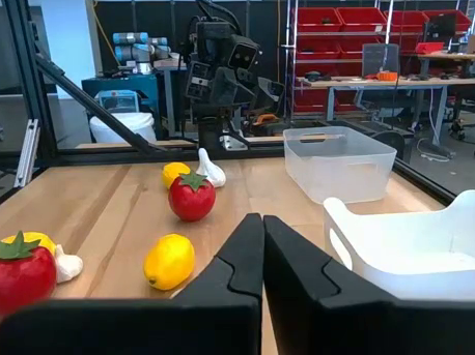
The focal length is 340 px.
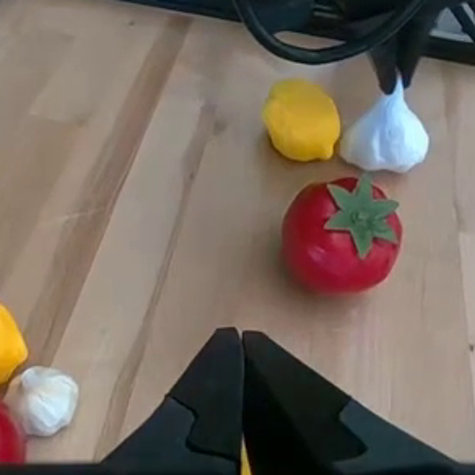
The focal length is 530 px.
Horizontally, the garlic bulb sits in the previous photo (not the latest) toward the left.
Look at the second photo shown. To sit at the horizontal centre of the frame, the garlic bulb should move left.
